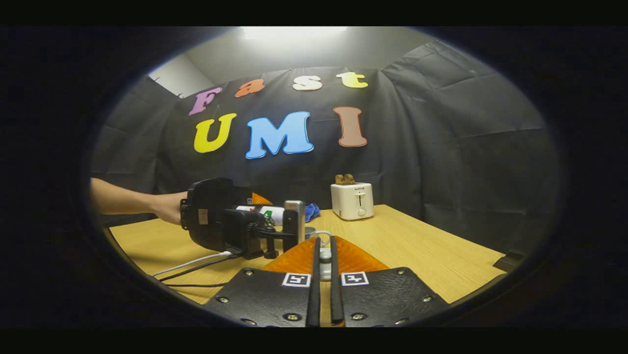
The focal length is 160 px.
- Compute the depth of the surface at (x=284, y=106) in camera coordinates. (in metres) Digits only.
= 0.799
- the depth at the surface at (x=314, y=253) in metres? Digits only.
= 0.107
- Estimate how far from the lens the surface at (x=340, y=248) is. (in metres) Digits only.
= 0.114
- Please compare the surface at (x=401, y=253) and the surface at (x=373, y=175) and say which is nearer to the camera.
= surface at (x=401, y=253)
